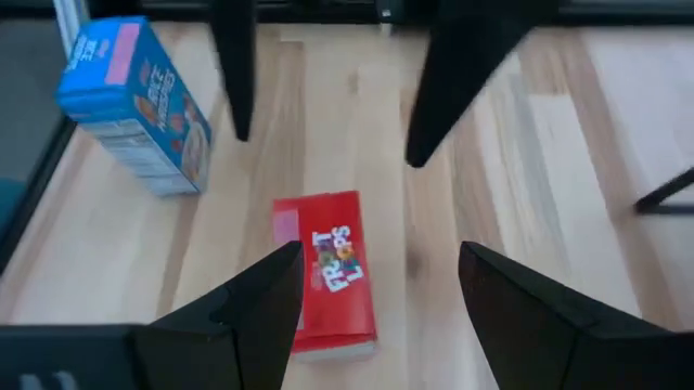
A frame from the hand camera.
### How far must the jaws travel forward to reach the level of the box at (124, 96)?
Approx. 12.2cm

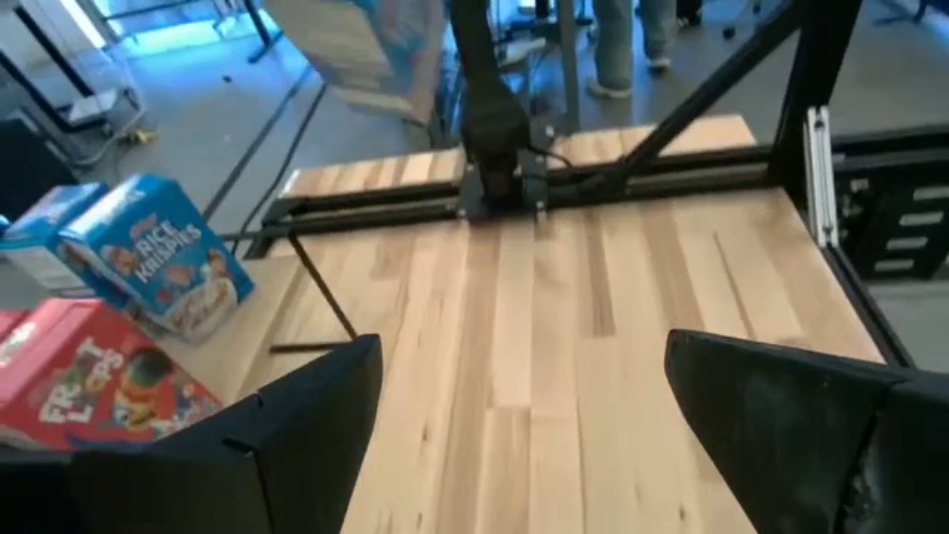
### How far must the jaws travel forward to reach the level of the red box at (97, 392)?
Approx. 13.1cm

